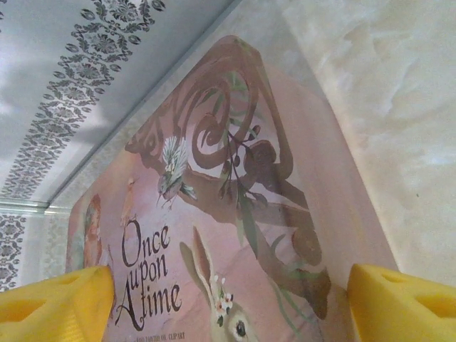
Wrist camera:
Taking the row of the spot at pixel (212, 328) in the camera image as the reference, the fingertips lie above it.
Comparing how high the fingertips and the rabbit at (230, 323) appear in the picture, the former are higher.
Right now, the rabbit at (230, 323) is 15 mm from the gripper tips.
